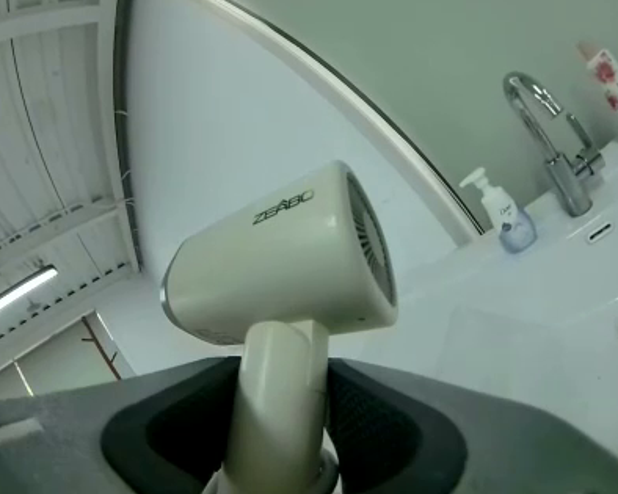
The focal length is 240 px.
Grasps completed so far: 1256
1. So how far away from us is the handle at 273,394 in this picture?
From where the picture was taken, the handle at 273,394 is about 7.8 centimeters away.
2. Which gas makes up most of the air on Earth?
Nitrogen makes up most of Earth's air.
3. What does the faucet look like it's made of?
It looks like shiny, chrome-plated metal.
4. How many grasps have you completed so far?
I have completed 1256 grasps so far.
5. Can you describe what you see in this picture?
I see a cream hair dryer held between the dark pads of my gripper, with a white sink, a chrome faucet and a pump bottle off to the right, and a white beamed ceiling on the left.
